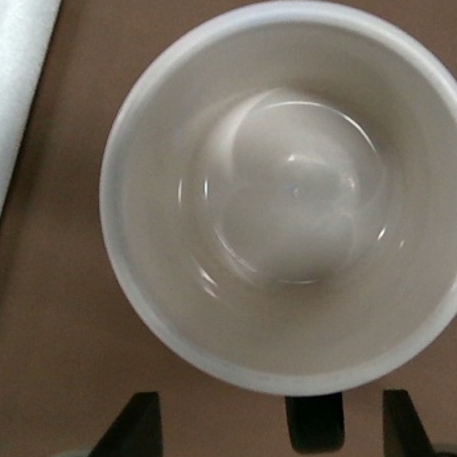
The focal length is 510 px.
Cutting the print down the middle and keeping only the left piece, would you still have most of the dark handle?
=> no
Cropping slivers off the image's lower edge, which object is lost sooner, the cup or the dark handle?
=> the dark handle
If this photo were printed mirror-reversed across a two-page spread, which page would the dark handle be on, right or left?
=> left
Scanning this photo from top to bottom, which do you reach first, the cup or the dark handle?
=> the cup
